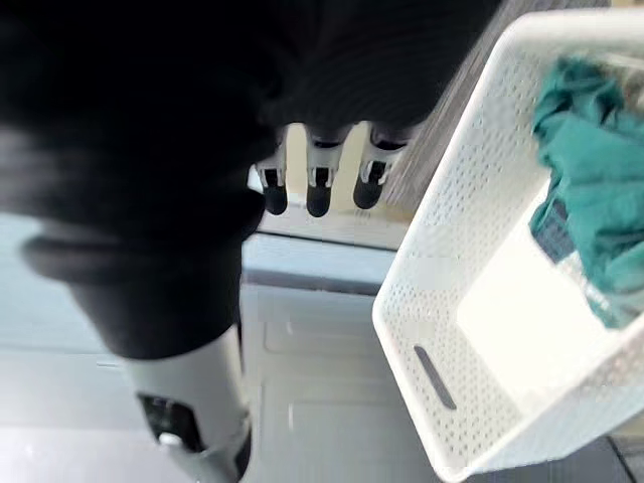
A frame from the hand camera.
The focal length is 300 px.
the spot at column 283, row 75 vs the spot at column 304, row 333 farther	the spot at column 304, row 333
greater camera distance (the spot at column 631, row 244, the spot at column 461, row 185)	the spot at column 461, row 185
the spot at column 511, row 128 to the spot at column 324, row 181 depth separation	14.0 cm
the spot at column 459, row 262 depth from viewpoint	40.4 cm
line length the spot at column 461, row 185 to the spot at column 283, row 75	34.3 cm
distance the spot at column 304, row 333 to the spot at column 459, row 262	33.4 cm
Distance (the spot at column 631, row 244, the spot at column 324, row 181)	22.8 cm
